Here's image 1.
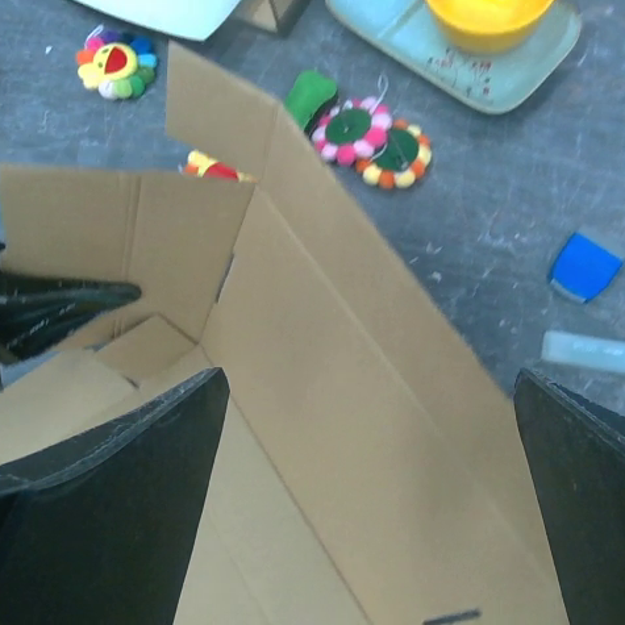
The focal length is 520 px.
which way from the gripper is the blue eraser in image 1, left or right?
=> right
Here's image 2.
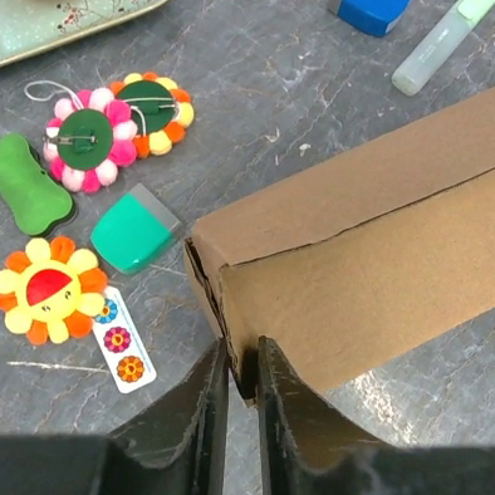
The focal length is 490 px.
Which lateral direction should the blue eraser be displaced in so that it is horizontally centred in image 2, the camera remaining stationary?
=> left
